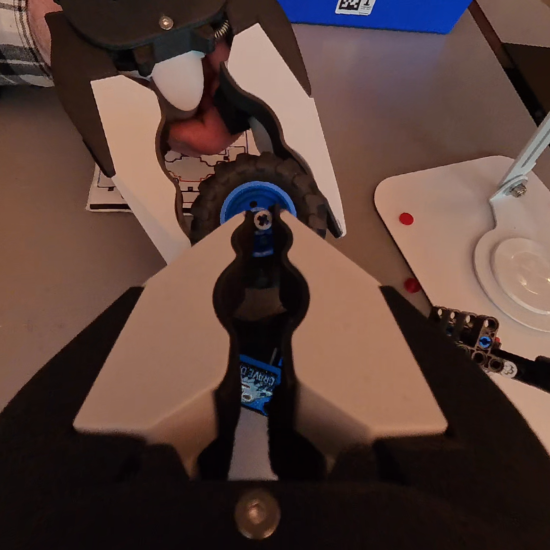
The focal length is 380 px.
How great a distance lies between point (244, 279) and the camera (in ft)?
0.48

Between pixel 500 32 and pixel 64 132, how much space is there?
0.52 m

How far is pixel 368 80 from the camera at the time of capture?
377mm

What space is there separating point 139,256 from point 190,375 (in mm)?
195

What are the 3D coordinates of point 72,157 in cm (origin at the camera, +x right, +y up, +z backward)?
(-15.3, 8.9, -27.5)

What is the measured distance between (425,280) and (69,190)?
26.3cm

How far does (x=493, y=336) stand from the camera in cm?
18.3

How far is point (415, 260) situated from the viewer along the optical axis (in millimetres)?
284

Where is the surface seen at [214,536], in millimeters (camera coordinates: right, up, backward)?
(-8, -32, -49)

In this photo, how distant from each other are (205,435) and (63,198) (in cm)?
24.6

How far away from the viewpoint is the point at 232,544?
49 mm

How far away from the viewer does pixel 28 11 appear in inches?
8.27

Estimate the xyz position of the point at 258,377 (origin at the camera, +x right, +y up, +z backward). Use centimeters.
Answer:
(-0.8, -4.5, -17.4)

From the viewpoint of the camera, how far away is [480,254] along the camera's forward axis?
291mm

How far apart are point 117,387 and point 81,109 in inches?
5.03

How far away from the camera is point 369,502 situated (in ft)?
0.17

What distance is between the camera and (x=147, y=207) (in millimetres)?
153
